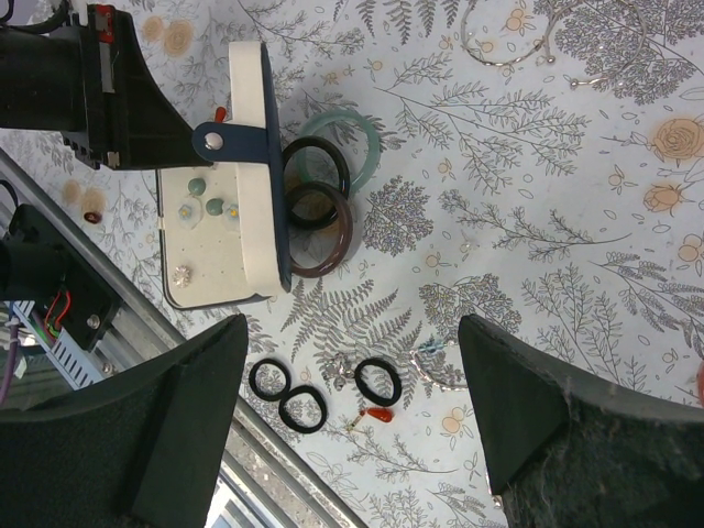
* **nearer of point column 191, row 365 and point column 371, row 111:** Point column 191, row 365.
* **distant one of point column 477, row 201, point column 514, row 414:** Point column 477, row 201.
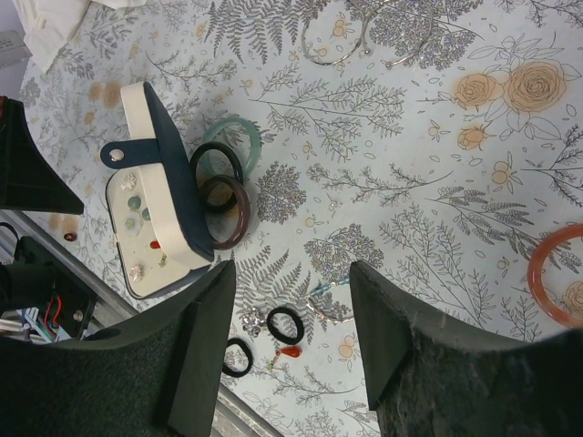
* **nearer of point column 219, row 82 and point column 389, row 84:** Point column 389, row 84.
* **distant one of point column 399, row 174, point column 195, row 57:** Point column 195, row 57.
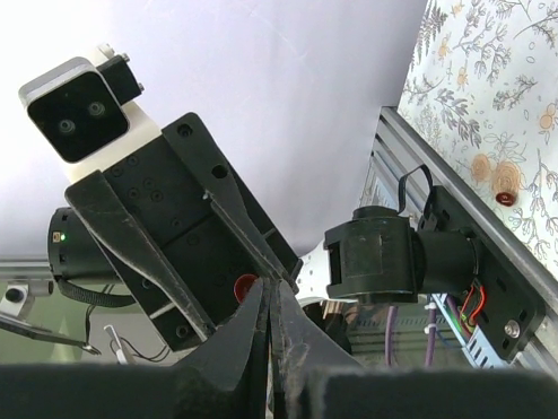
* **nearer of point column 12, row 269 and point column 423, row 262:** Point column 423, row 262.
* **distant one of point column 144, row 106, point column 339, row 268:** Point column 144, row 106.
